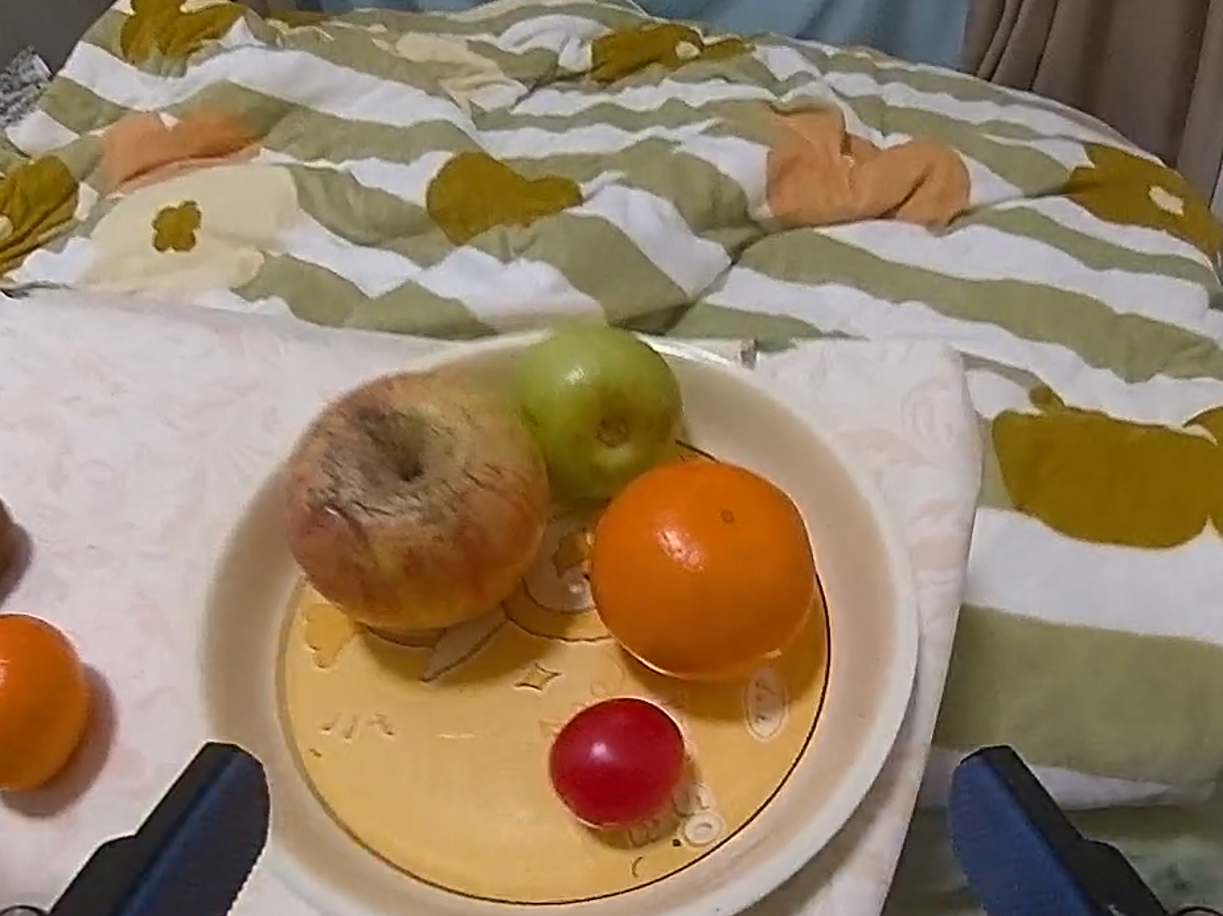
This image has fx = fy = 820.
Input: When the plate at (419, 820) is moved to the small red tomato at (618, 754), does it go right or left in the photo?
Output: right
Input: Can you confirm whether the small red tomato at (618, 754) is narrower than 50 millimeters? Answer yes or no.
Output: yes
